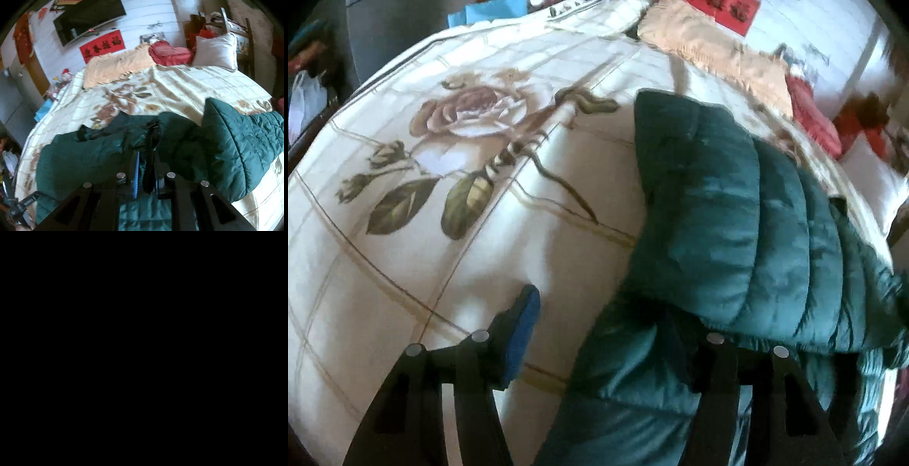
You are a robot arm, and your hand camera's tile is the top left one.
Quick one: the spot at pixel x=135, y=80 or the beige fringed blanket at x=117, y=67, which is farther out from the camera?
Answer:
That's the beige fringed blanket at x=117, y=67.
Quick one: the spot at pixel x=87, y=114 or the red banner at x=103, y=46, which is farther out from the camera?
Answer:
That's the red banner at x=103, y=46.
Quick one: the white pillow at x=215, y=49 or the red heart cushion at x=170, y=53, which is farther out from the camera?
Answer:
That's the red heart cushion.
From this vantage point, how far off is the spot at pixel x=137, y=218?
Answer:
Estimated at 124 mm.
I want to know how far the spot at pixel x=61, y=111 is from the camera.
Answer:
Approximately 588 mm.
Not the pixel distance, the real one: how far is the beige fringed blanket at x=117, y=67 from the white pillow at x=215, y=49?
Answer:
Roughly 751 mm.
